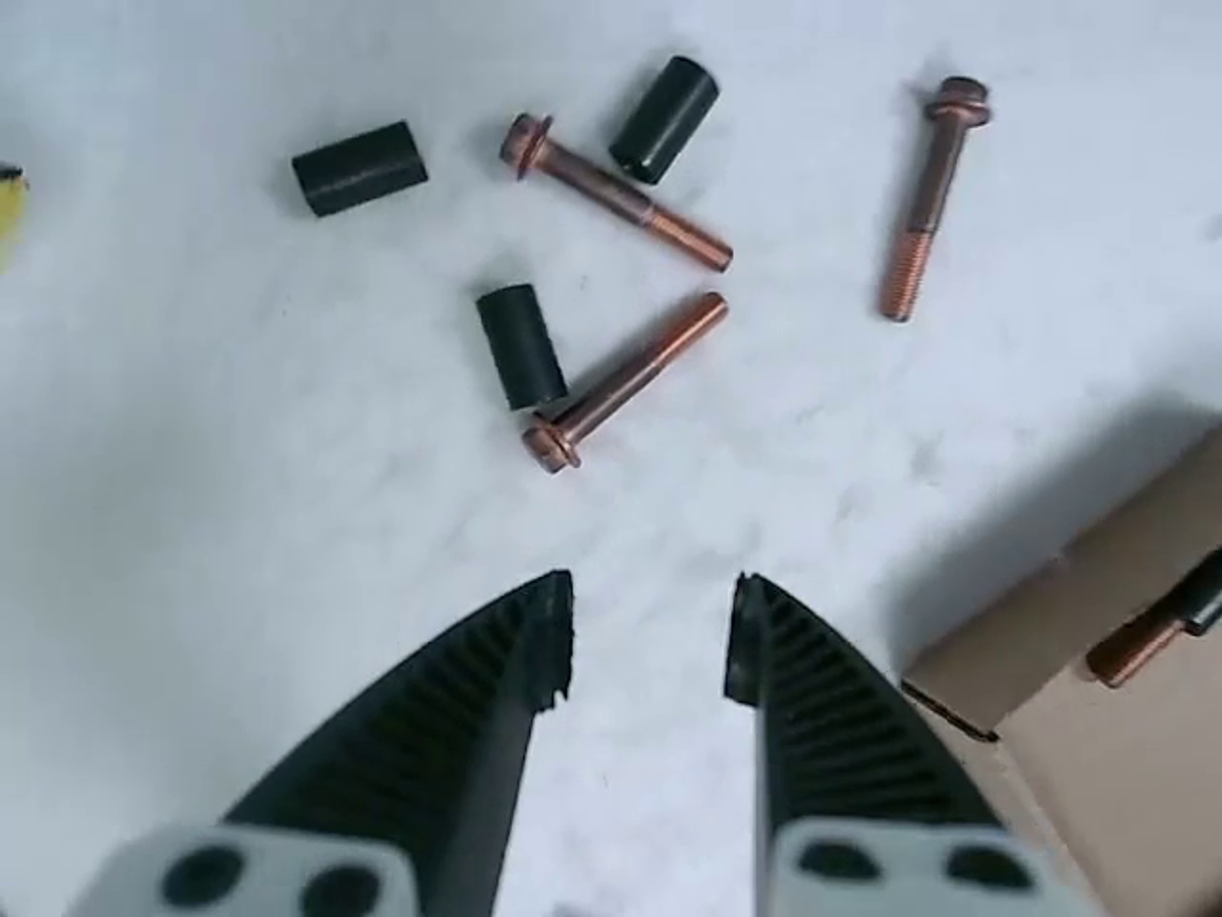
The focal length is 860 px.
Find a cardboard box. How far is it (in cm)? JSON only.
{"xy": [1041, 640], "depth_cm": 24.2}
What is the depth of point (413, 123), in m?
0.249
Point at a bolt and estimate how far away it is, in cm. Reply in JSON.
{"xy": [627, 379], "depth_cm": 24.8}
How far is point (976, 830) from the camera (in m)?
0.080
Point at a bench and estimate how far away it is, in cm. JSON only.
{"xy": [231, 478], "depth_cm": 24.6}
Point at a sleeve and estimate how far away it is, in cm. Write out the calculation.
Location: (520, 344)
Opposite edges: (502, 289), (541, 405)
Span in pixels = √((541 − 502)² + (405 − 289)²) = 122 px
Real span ≈ 3.4 cm
Depth = focal length × real span / span in pixels = 860 × 3.4 / 122 = 24.0 cm
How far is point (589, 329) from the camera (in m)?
0.257
